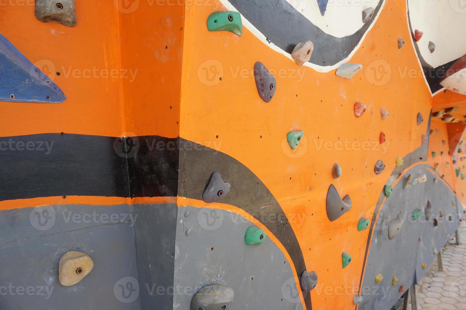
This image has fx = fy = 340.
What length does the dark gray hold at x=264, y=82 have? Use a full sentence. Physically, the dark gray hold at x=264, y=82 is about 16.8 centimeters in length.
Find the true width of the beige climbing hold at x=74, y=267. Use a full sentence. The span of the beige climbing hold at x=74, y=267 from edge to edge is 10.7 centimeters.
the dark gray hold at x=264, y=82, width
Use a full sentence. Edge to edge, the dark gray hold at x=264, y=82 spans 8.2 centimeters.
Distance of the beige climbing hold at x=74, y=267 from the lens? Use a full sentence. The beige climbing hold at x=74, y=267 lies at roughly 119.5 centimeters from the camera.
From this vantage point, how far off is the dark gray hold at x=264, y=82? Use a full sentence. The distance between the camera and the dark gray hold at x=264, y=82 comes out to 140.1 centimeters.
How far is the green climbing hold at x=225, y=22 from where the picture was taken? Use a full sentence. The depth of the green climbing hold at x=225, y=22 is 119.7 centimeters.
